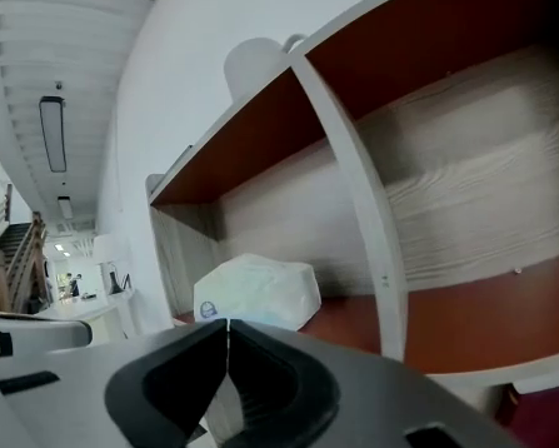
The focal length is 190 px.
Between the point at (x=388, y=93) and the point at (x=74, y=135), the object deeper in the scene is the point at (x=74, y=135).
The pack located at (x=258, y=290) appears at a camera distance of 17.1 centimetres.
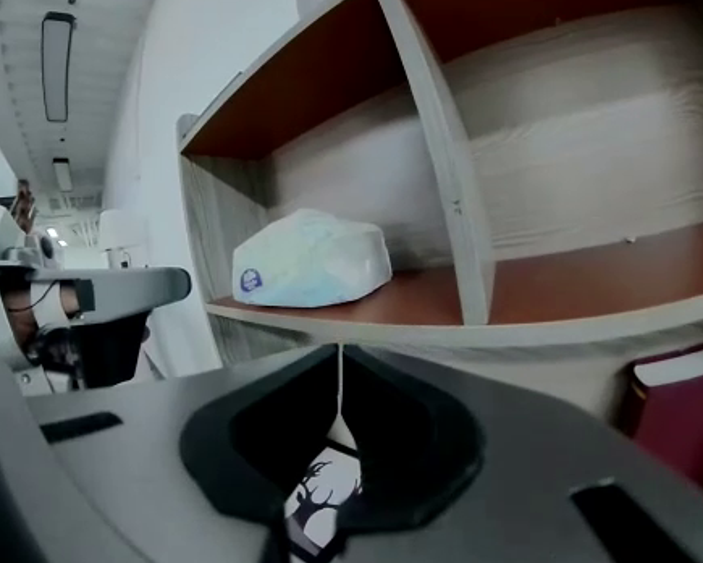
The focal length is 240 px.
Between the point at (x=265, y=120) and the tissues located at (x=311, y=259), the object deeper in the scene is the point at (x=265, y=120).
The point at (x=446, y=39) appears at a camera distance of 13.5 centimetres.
